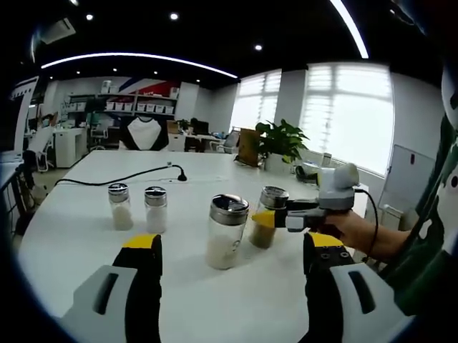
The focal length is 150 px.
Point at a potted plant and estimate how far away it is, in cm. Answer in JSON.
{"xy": [280, 142], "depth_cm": 91.3}
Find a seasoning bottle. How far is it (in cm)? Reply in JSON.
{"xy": [227, 209], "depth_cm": 18.5}
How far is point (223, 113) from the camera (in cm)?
457.9
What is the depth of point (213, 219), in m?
0.19
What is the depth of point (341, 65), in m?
1.61
